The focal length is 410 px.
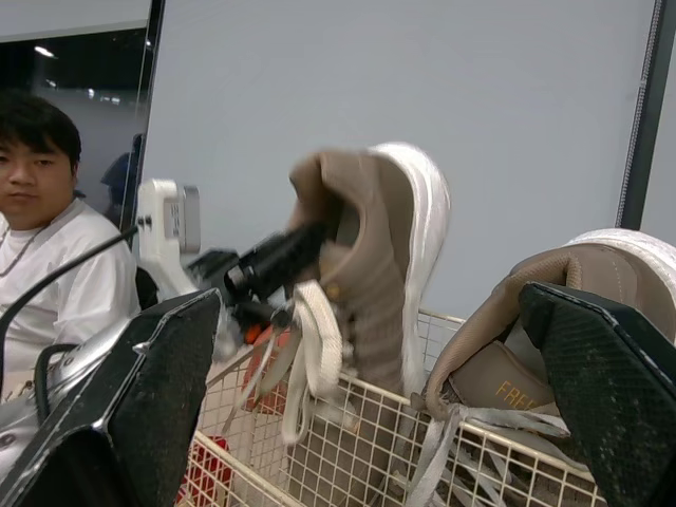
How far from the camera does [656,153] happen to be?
25.25 inches

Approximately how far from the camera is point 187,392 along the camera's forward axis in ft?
0.260

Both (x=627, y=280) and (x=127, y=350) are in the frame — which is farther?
(x=627, y=280)

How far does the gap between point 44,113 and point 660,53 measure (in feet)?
3.728

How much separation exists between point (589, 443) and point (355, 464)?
0.220 metres

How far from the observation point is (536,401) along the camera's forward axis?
8.56 inches

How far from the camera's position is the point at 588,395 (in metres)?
0.076

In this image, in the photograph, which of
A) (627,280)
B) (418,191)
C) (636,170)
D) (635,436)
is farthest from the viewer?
(636,170)

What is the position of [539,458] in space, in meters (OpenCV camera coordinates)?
(0.096, 0.097, 0.195)

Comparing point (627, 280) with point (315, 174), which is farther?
point (315, 174)

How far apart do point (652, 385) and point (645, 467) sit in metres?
0.013

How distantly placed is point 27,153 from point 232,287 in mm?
859

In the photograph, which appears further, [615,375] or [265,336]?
[265,336]

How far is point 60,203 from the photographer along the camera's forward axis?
0.908 metres

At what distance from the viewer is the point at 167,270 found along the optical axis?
9.80 inches

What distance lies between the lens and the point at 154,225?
0.799 feet

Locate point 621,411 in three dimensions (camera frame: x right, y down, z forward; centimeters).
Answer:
(4.7, 2.6, 6.8)

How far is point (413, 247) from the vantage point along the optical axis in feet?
0.835

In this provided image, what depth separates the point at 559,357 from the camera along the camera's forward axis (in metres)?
0.087

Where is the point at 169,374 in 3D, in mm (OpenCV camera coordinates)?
(-30, 20, 72)

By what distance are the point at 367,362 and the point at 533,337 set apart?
0.172 metres

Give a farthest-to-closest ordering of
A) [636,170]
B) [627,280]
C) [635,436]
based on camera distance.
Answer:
[636,170] → [627,280] → [635,436]

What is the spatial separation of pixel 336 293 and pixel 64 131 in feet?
2.944
